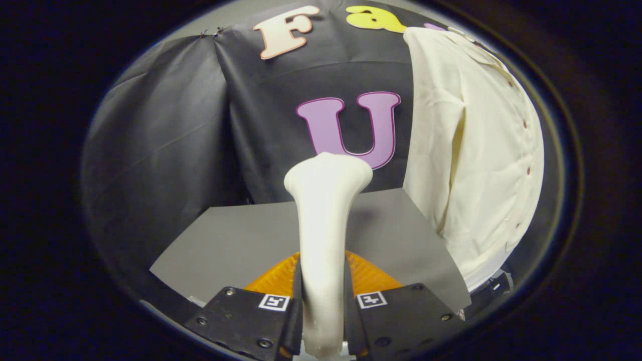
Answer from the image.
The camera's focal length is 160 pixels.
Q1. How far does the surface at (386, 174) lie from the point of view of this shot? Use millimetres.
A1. 545 millimetres

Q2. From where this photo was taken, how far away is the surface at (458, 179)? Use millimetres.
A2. 155 millimetres

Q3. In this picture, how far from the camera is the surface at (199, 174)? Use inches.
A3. 17.7 inches

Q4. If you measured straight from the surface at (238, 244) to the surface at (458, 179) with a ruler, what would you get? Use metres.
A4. 0.369 metres

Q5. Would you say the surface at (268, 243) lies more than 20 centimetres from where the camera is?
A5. yes

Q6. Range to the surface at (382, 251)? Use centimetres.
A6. 19.6 centimetres

